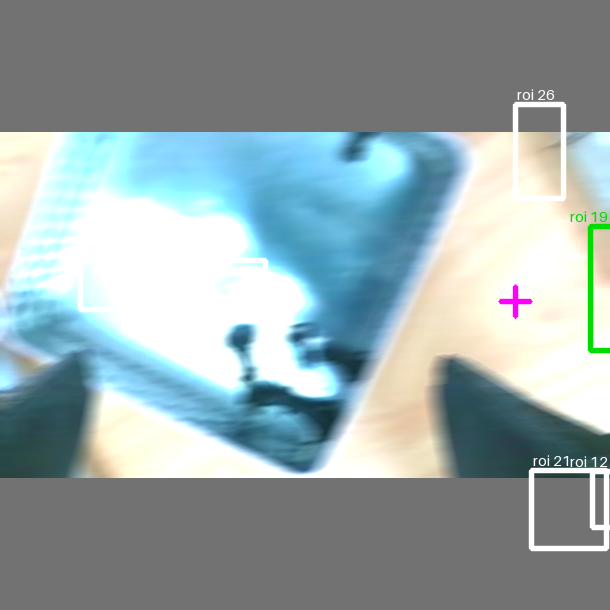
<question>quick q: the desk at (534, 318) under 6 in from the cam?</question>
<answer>No</answer>
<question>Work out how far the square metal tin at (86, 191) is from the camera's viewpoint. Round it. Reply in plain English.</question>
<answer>Its depth is about 13 in.</answer>
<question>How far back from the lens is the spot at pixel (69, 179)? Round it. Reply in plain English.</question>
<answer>Roughly 11 in from the viewpoint.</answer>
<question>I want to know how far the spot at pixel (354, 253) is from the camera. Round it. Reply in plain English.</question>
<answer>The camera is 13 in from the spot at pixel (354, 253).</answer>
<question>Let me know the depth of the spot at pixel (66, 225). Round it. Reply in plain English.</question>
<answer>The depth is 12 in.</answer>
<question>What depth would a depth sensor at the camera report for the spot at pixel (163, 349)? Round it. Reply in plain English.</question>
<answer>It's roughly 13 in from the lens.</answer>
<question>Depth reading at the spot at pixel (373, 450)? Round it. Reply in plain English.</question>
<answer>I'd estimate 13 in.</answer>
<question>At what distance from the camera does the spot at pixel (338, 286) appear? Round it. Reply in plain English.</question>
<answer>I'd say 13 in.</answer>
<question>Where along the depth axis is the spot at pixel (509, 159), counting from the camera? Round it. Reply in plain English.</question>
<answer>The depth is 12 in.</answer>
